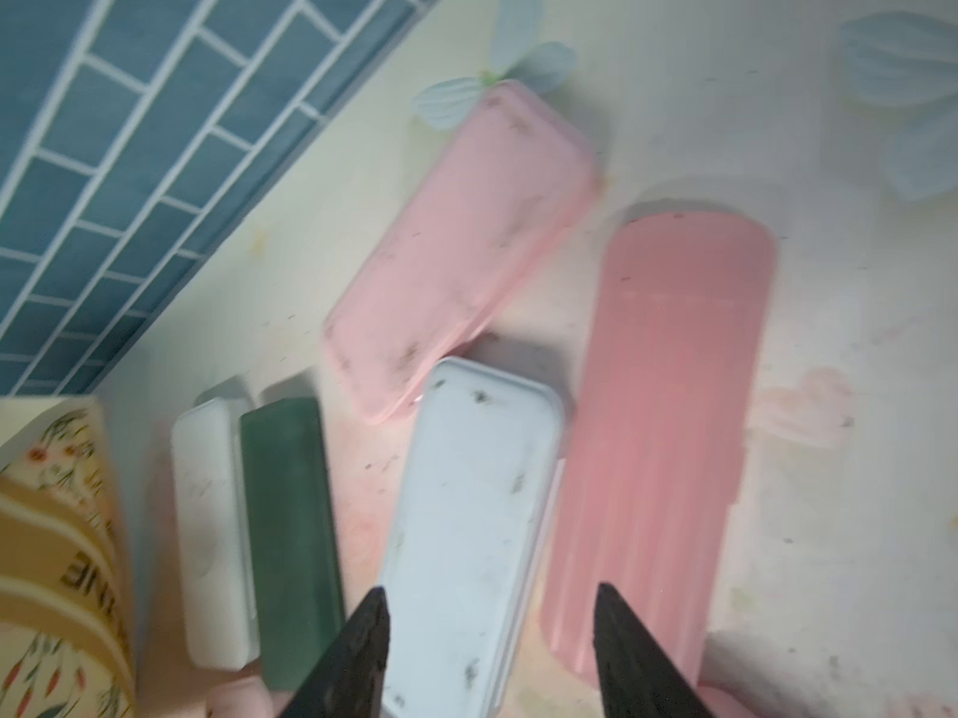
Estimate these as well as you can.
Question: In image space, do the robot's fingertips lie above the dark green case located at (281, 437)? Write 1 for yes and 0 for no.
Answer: 0

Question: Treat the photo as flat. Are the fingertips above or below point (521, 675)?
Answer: Above

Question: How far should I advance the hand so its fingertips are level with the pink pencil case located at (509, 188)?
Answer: Roughly 18.1cm

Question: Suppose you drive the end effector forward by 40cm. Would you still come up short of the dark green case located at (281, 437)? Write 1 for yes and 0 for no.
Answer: 0

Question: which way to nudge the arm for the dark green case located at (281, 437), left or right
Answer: Left

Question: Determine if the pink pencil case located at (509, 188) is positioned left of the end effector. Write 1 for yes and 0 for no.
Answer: 0

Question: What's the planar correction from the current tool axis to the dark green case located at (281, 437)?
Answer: 15.3cm to the left / 9.2cm down

